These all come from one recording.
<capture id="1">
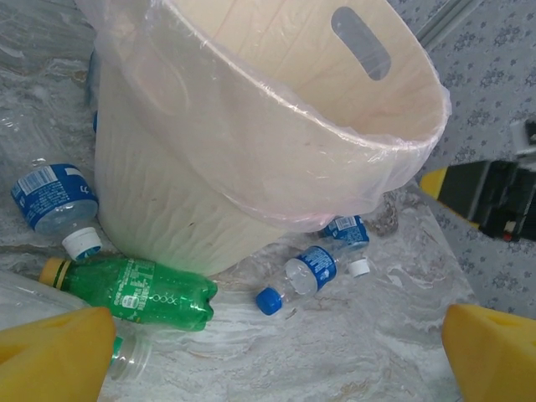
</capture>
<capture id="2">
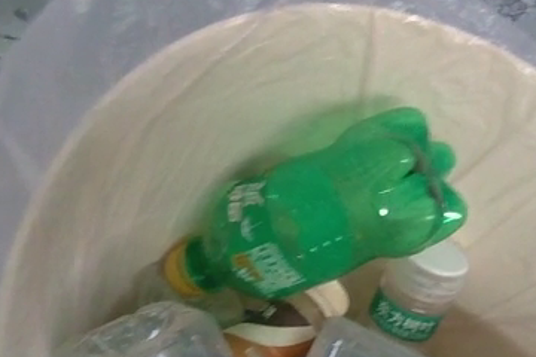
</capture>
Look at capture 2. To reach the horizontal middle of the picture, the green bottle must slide left.
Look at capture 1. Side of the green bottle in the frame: left.
